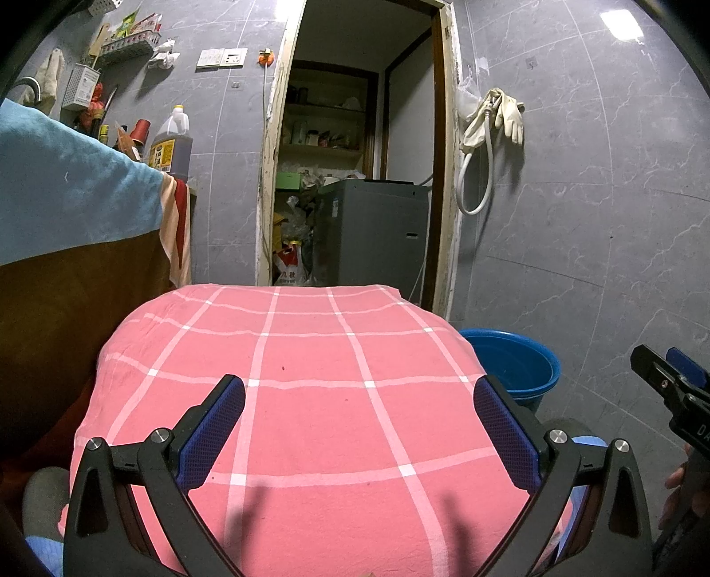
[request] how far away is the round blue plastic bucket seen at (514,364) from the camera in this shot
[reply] 55.3 cm
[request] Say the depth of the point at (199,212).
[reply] 71.3 cm
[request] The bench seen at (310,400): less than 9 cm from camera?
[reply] No
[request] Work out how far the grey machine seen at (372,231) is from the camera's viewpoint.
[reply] 130.7 cm
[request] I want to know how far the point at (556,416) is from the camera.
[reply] 65.8 cm
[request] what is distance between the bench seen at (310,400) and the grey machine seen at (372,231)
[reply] 117.7 cm
